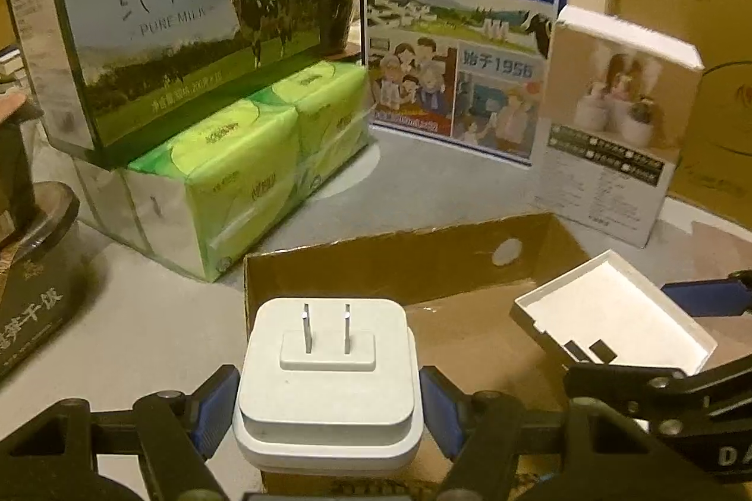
Q1. What's the spatial distance between the lid @ (56,201) and the white charger @ (330,389)?
(A) 16.9 cm
(B) 28.1 cm
(C) 6.1 cm
(D) 10.2 cm
A1. B

Q2. How wide do my fingers need to spread to hold the white charger?
(A) 3.0 cm
(B) 1.7 cm
(C) 1.0 cm
(D) 5.2 cm
A2. D

Q3. From this vantage point, how far off is the lid @ (56,201)?
(A) 29.1 cm
(B) 16.1 cm
A3. A

